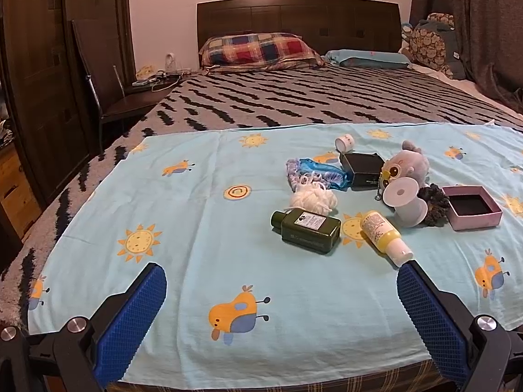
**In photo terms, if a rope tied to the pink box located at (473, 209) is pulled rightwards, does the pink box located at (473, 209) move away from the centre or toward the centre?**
Away from the centre.

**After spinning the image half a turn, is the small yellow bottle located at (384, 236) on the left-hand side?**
Yes.

